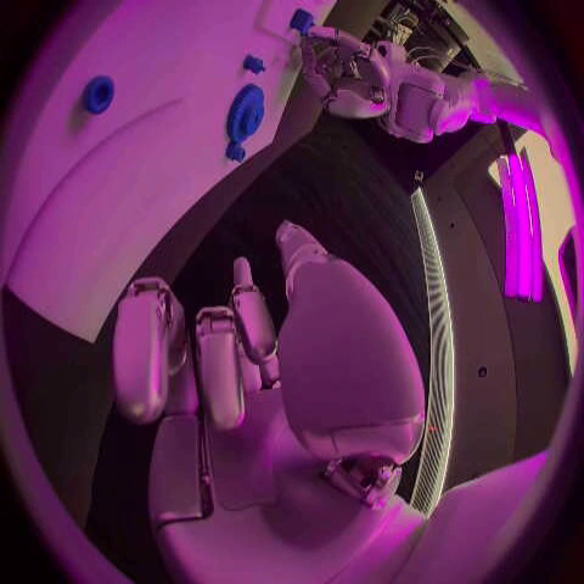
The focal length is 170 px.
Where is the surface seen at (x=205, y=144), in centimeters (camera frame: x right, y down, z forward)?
(-8.4, -11.9, 12.9)

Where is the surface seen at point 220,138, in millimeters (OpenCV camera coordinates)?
(-75, -137, 144)

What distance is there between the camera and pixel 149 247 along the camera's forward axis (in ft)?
0.42

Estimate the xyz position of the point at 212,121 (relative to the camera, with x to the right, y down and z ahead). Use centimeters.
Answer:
(-7.3, -13.0, 11.6)

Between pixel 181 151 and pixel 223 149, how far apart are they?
2.77 inches

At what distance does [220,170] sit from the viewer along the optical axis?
18.8cm

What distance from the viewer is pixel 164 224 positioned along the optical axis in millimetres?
138

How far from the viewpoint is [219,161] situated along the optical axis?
171 mm

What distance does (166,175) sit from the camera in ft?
0.34

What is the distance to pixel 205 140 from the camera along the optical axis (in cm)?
12.5

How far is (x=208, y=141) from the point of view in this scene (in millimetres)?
131

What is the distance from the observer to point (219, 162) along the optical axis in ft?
0.57

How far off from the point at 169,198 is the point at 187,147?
43mm

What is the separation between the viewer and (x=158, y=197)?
110 mm
